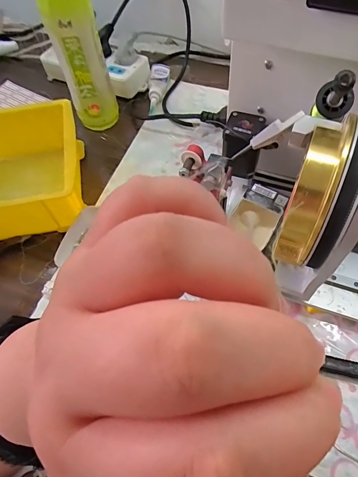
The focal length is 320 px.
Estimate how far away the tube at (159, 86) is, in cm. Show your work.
Opposite edges: (162, 64), (152, 114)
Real span ≈ 8.9 cm
Span in pixels = √((162 − 152)² + (114 − 64)²) = 51 px
Depth = focal length × real span ÷ span in pixels = 320 × 8.9 ÷ 51 = 55.8 cm
